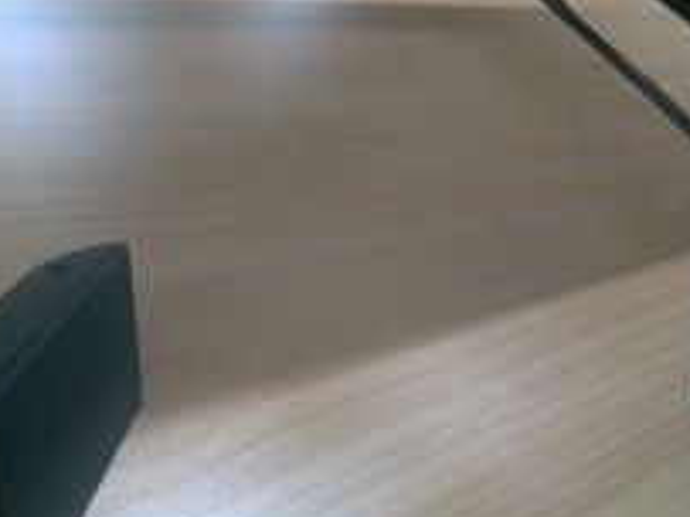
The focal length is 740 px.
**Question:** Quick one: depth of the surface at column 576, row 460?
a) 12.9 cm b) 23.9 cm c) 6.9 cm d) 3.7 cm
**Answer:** b

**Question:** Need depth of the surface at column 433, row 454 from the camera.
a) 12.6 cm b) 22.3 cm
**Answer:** b

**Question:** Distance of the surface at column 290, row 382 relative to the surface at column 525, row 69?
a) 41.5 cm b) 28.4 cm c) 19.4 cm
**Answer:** b

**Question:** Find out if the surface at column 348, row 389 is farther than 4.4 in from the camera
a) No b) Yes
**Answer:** b

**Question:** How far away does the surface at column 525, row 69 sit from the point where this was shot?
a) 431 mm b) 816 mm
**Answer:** a

